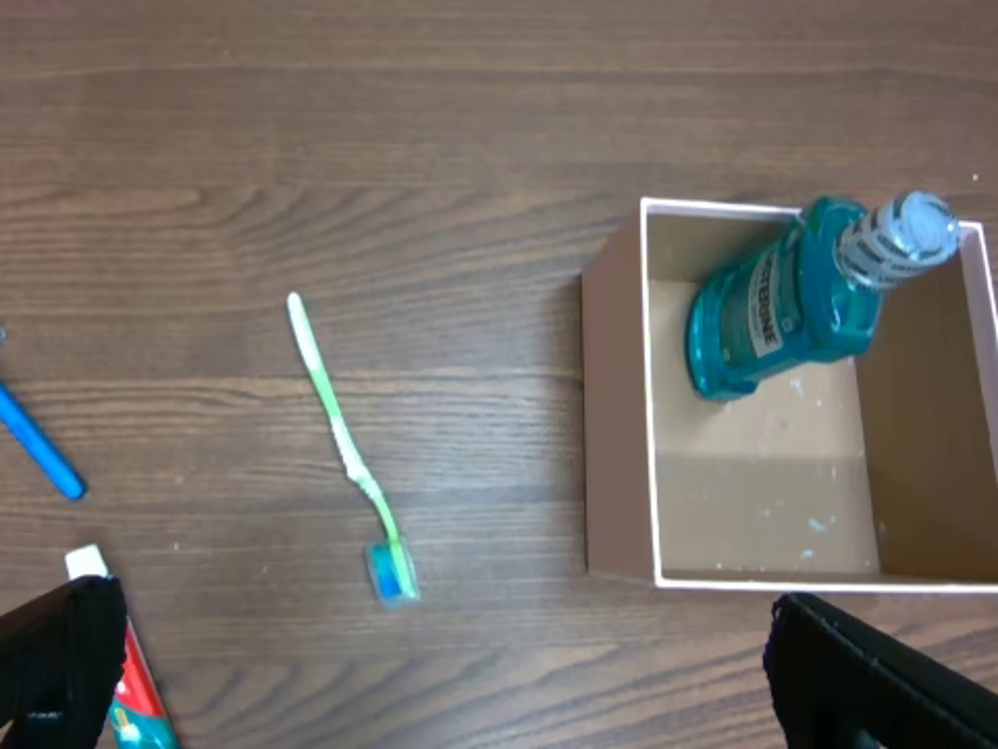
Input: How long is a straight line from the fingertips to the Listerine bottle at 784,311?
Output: 0.278 metres
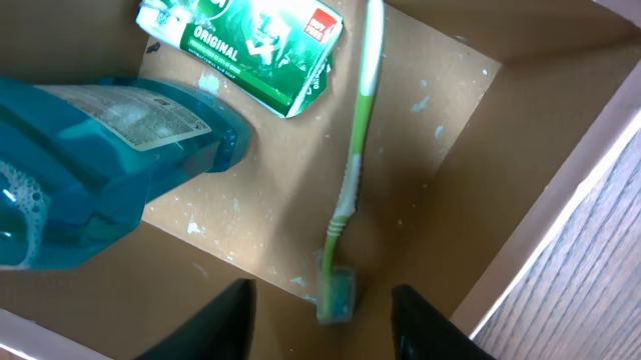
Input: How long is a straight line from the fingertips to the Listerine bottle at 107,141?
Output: 0.077 metres
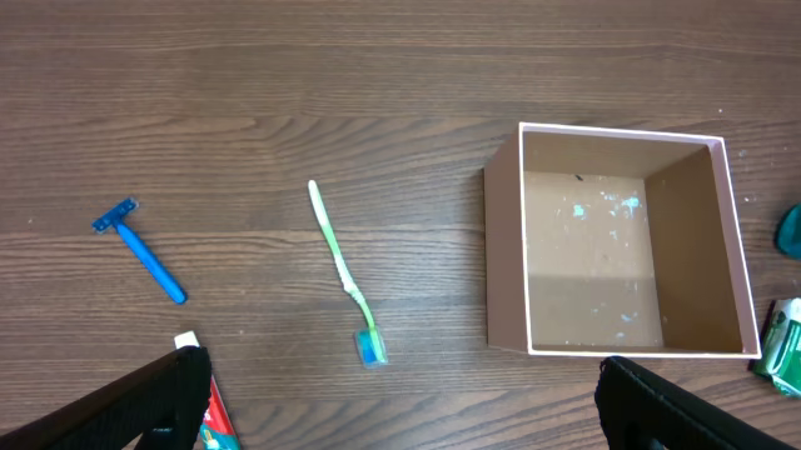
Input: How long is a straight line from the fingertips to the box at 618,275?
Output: 0.395 metres
